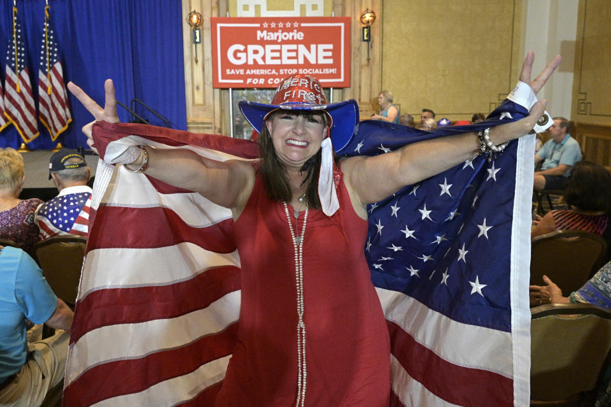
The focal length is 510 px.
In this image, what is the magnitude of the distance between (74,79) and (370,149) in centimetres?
922

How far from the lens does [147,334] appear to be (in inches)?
69.5

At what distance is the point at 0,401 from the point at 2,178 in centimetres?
156

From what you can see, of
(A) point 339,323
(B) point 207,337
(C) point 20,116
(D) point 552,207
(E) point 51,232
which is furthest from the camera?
(C) point 20,116

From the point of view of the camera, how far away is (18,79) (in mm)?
9102

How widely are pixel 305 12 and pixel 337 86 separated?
59.3 inches

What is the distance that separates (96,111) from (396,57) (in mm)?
8911

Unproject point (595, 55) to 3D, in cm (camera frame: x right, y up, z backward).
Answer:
(461, 235, -803)

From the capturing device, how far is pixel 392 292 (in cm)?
198

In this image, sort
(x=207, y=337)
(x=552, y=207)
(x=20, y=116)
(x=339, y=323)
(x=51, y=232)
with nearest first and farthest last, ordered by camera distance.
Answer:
(x=339, y=323), (x=207, y=337), (x=51, y=232), (x=552, y=207), (x=20, y=116)

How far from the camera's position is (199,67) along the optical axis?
30.9ft

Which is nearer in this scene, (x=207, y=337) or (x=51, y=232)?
(x=207, y=337)

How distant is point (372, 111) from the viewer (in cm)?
963

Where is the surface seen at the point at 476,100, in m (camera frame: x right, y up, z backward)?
(3.36, 2.02, -9.92)

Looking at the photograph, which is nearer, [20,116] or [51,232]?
[51,232]

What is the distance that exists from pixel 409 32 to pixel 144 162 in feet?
30.0

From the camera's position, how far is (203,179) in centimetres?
148

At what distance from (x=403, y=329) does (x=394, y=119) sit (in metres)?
6.90

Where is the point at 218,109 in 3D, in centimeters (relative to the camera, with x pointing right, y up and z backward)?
(-164, 177, -954)

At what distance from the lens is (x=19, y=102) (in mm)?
9164

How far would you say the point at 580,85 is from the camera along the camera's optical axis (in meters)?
8.54

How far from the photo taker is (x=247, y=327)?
5.28ft

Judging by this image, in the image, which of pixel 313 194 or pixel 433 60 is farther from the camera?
pixel 433 60
